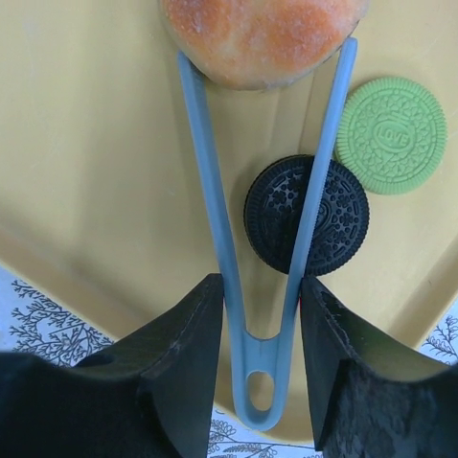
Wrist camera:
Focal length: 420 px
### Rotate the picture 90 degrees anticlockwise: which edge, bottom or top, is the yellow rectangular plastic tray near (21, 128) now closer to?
bottom

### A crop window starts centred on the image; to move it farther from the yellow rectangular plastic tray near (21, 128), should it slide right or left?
right

